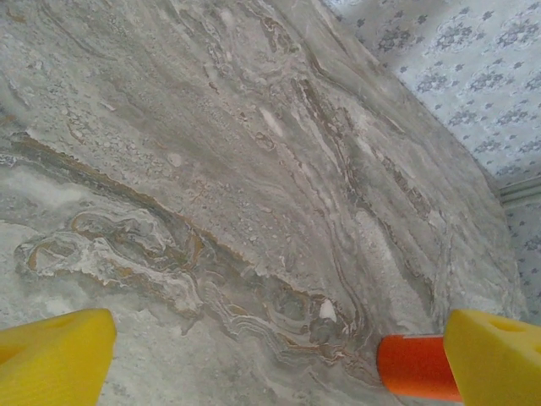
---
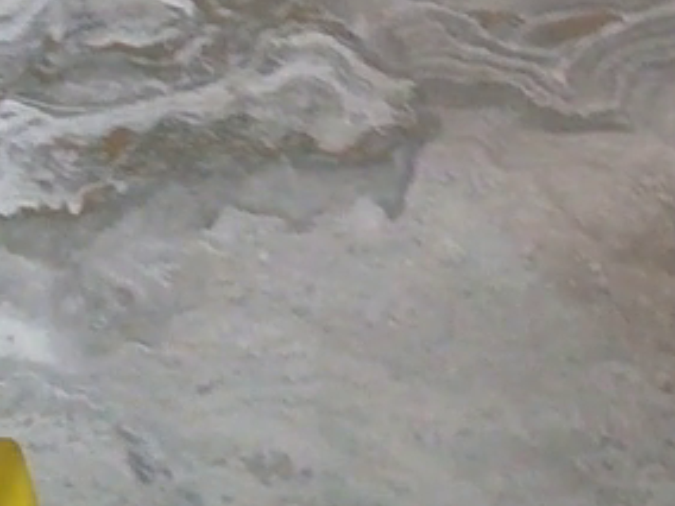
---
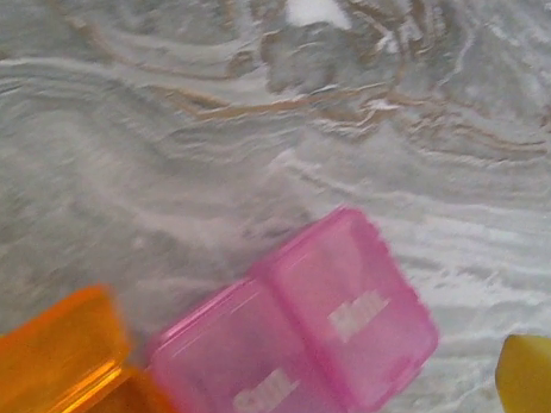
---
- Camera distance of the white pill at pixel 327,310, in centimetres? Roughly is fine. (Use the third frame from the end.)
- It's about 29 cm away.
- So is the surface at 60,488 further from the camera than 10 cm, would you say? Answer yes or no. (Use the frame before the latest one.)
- yes
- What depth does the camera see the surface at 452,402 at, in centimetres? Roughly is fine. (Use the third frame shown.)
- That's 14 cm.
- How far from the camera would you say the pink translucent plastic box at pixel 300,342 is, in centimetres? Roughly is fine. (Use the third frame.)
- Depth: 10 cm.
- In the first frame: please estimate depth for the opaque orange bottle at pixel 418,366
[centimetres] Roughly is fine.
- The camera is 28 cm from the opaque orange bottle at pixel 418,366.
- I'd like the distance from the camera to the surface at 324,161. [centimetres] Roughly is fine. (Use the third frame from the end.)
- I'd say 35 cm.
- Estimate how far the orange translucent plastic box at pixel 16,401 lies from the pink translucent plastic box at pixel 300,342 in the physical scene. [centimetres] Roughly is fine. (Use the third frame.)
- I get 5 cm.
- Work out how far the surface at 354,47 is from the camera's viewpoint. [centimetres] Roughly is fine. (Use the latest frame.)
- Approximately 15 cm.
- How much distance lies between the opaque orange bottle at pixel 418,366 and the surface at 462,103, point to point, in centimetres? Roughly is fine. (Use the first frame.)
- Looks like 51 cm.
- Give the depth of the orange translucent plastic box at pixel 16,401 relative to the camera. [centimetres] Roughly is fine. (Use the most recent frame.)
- I'd say 8 cm.
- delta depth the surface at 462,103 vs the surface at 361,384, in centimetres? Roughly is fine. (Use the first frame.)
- Something like 31 cm.
